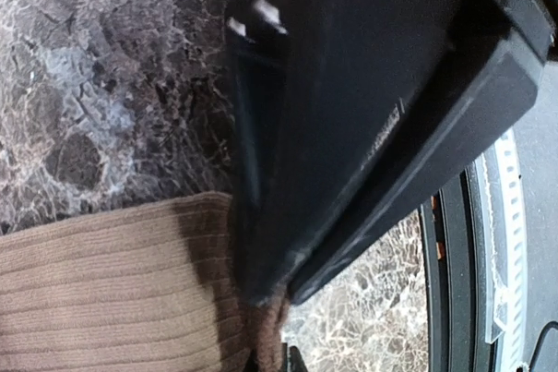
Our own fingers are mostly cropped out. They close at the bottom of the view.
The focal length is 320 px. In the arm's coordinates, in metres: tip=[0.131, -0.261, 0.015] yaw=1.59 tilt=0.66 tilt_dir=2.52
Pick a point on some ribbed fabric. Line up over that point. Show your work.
Ribbed fabric: pixel (111, 308)
Where the gripper would land: (271, 356)
Offset right in the image ≈ -0.049 m
Offset up in the image ≈ 0.021 m
Image right, in the arm's axes = (cos(yaw), sin(yaw)) = (cos(1.59), sin(1.59)) = (-0.019, 1.000)
Image up, in the arm's axes = (-sin(yaw), cos(yaw)) = (-1.000, -0.019)
Move = offset right × image right + offset up × image up = -0.049 × (-0.019, 1.000) + 0.021 × (-1.000, -0.019) = (-0.020, -0.049) m
Goal = tip + move = (0.131, -0.261) + (-0.020, -0.049) = (0.111, -0.310) m
Length of the move = √((-0.020)² + (-0.049)²) = 0.053 m
Lined up to begin with (within 0.02 m)? 0.053 ≥ 0.02, so no
